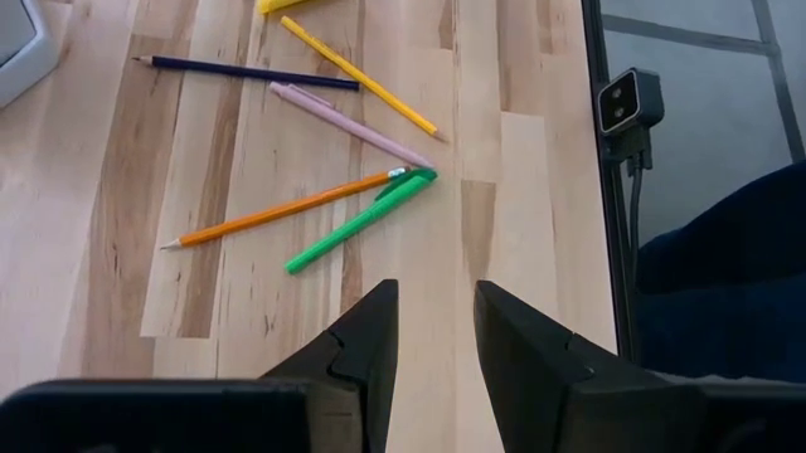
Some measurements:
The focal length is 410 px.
1. Which one, the yellow pencil near (290, 24) or the dark pencil near (160, 62), is not the rightmost of the two?
The dark pencil.
2. In an unmirrored copy of the camera image, which side of the dark pencil near (160, 62) would the yellow pencil near (290, 24) appear on: right or left?
Right.
3. If the orange pencil near (210, 233) is pushed straight away from the green pen near (407, 186), which way does the orange pencil near (210, 233) slide in the image, left or right?
Left.
4. Which side of the photo, bottom or top, should a crop start from so that the dark pencil near (160, 62) disappears before the orange pencil near (210, 233)?
Top.
